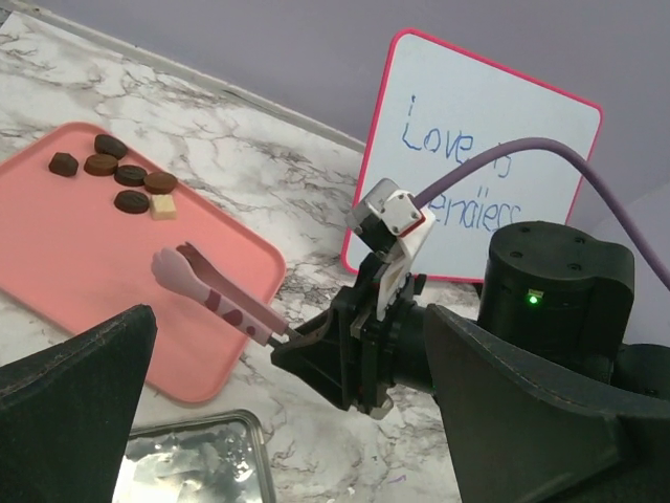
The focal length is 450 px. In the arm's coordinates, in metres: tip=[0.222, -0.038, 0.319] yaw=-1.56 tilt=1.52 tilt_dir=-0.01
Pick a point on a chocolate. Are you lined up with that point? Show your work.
Chocolate: pixel (101, 165)
Going straight down, the gripper lands at: (130, 482)
Error right in the image ≈ -0.104 m
Error up in the image ≈ 0.310 m
Image right, in the arm's axes = (cos(yaw), sin(yaw)) = (cos(-1.56), sin(-1.56)) = (0.011, -1.000)
Image up, in the arm's axes = (-sin(yaw), cos(yaw)) = (1.000, 0.011)
Move = error right × image right + error up × image up = -0.104 × (0.011, -1.000) + 0.310 × (1.000, 0.011) = (0.309, 0.107) m
Goal = tip + move = (0.222, -0.038) + (0.309, 0.107) = (0.531, 0.069) m
Length of the move = √(0.309² + 0.107²) = 0.327 m
Lined up (within 0.02 m)? 0.327 ≥ 0.02, so no
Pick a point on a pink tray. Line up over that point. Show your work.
Pink tray: pixel (29, 225)
Going straight down, the gripper lands at: (130, 482)
Error right in the image ≈ -0.145 m
Error up in the image ≈ 0.217 m
Image right, in the arm's axes = (cos(yaw), sin(yaw)) = (cos(-1.56), sin(-1.56)) = (0.011, -1.000)
Image up, in the arm's axes = (-sin(yaw), cos(yaw)) = (1.000, 0.011)
Move = error right × image right + error up × image up = -0.145 × (0.011, -1.000) + 0.217 × (1.000, 0.011) = (0.215, 0.147) m
Goal = tip + move = (0.222, -0.038) + (0.215, 0.147) = (0.437, 0.109) m
Length of the move = √(0.215² + 0.147²) = 0.260 m
Lined up to begin with (within 0.02 m)? 0.260 ≥ 0.02, so no
